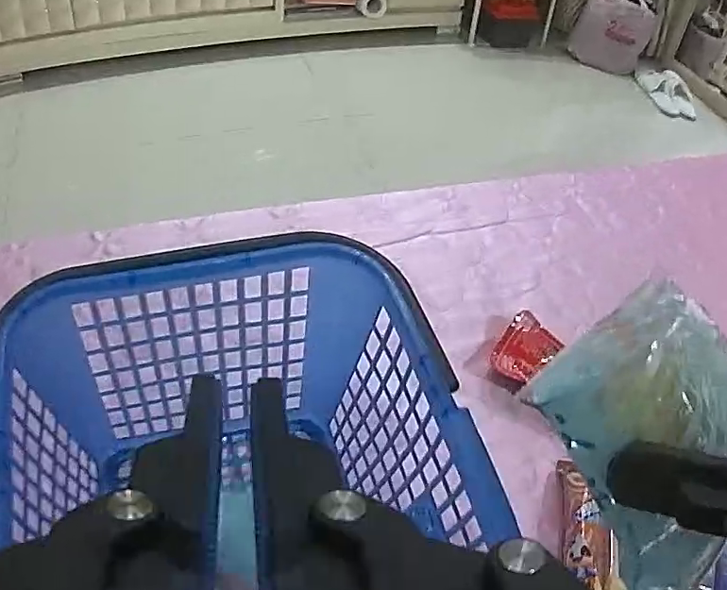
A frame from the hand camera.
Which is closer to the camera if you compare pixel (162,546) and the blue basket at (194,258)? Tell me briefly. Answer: The closer one is pixel (162,546).
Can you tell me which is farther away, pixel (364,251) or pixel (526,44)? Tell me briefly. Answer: Pixel (526,44) is the more distant one.
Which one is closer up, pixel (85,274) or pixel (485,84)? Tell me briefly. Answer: Pixel (85,274) is nearer the lens.
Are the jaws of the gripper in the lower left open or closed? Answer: They look nearly closed, with only a narrow gap between them.
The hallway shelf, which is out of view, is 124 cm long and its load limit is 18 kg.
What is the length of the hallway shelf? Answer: 124 cm
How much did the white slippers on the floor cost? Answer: I can't tell the price of the slippers from a photo.
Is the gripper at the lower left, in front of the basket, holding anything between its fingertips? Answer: No, there is nothing visible between its fingertips.
